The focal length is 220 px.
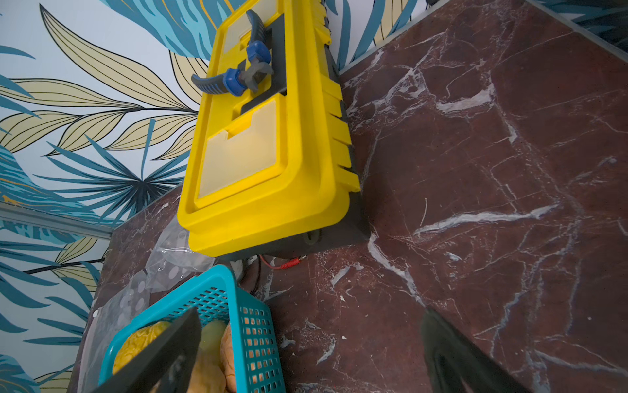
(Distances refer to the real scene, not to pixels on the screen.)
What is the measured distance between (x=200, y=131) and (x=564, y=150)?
1.283ft

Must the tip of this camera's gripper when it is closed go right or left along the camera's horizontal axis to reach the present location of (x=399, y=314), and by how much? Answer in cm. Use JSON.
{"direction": "right", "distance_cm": 10.2}

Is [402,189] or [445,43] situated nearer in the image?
[402,189]

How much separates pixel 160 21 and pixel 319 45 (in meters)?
0.30

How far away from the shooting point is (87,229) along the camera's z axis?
0.73m

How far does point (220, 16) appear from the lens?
0.37 m

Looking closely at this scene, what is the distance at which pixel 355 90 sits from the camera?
40.8cm

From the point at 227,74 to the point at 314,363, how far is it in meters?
0.32

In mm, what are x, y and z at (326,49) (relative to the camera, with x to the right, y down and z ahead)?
(22, -170, 279)

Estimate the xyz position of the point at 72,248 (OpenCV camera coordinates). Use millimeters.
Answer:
(-754, 162, 701)

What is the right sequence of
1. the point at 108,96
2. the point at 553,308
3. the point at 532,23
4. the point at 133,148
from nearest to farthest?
the point at 553,308 → the point at 532,23 → the point at 108,96 → the point at 133,148

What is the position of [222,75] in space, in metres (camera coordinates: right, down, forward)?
(-0.089, -0.115, 0.230)

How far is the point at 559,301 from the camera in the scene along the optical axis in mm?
191

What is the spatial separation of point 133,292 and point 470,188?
71.2cm

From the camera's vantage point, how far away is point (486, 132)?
0.887ft

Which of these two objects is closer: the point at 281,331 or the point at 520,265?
the point at 520,265

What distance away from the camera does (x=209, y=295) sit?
29.5 cm

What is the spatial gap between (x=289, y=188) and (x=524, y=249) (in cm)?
23.8

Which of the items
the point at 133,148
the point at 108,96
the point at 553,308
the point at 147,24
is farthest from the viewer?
the point at 133,148

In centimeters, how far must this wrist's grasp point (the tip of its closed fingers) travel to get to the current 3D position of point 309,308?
22.7

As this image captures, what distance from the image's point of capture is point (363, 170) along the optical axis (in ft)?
1.11

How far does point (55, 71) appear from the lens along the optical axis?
0.39 m

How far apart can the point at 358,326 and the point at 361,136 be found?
25.8 centimetres

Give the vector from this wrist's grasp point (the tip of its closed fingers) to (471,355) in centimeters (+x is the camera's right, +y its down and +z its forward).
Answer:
(5.0, -0.4, -2.7)

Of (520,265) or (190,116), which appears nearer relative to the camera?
(520,265)

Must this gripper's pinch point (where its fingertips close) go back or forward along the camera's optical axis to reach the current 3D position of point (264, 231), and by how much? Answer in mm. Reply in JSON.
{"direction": "forward", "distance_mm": 90}

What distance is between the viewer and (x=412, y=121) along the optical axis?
0.33 m
